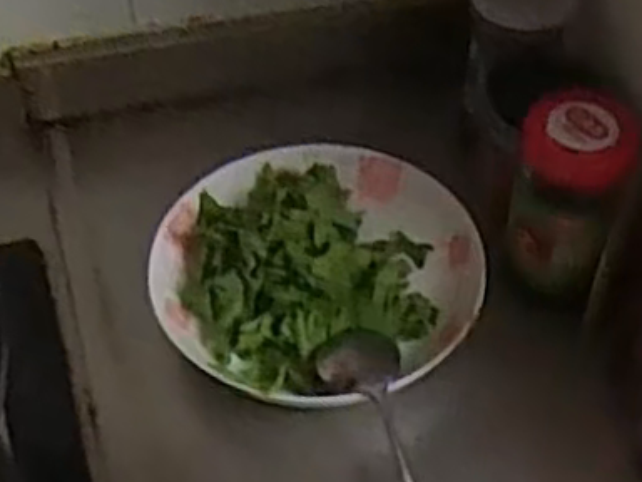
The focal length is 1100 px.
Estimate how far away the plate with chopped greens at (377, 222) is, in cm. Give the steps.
Opposite edges: (147, 275), (487, 275)
True size ≈ 20.3 cm
Size in the image = 487 − 147 = 340 px
Distance = focal length × true size / size in the image = 1100 × 20.3 / 340 = 65.7 cm
